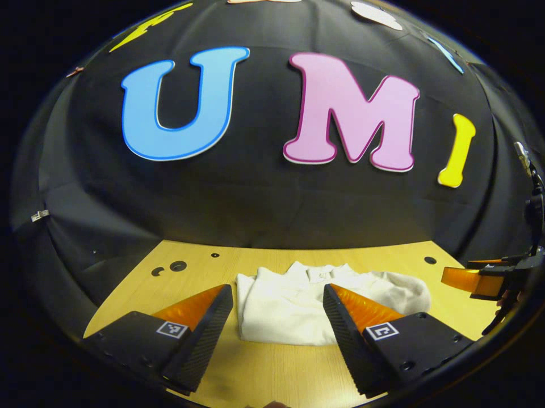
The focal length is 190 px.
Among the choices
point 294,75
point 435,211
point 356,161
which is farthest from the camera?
point 435,211

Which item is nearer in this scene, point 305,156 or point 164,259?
point 305,156

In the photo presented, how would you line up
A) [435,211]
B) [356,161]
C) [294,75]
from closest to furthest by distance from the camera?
[294,75] < [356,161] < [435,211]

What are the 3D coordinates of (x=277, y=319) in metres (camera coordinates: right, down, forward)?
(0.006, 0.250, 0.282)

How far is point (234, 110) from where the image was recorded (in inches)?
12.66

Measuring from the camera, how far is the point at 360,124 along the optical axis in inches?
12.92

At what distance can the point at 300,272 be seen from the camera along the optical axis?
0.44 meters

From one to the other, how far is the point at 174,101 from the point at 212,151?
0.568 feet

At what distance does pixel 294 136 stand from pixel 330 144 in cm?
7.9

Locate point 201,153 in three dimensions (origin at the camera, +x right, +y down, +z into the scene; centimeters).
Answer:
(-15.6, -12.6, 36.6)

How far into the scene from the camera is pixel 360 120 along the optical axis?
32.3 cm

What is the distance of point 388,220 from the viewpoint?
18.49 inches

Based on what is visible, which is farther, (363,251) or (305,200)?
(363,251)

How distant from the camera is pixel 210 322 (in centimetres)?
8.7

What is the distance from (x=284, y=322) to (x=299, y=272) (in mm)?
179

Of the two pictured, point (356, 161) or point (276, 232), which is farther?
point (276, 232)

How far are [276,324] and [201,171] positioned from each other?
399 mm

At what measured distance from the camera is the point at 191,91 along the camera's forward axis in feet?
0.97

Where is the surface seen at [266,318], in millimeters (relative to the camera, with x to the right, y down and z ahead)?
(-14, 247, 283)

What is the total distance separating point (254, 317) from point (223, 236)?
294 mm

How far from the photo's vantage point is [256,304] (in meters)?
0.32

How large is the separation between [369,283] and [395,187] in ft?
0.98

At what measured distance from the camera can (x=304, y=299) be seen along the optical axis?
0.34 metres
